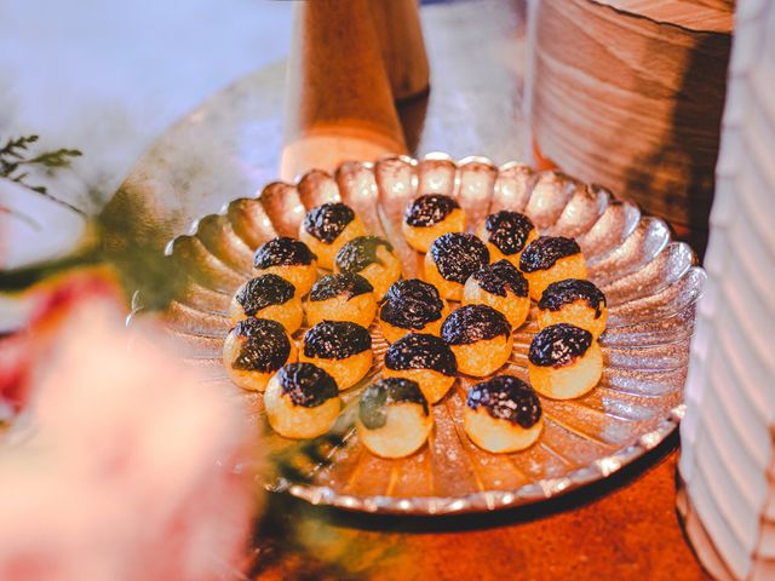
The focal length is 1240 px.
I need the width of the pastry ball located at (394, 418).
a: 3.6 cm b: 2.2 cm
a: 3.6 cm
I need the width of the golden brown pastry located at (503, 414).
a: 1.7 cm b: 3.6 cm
b: 3.6 cm
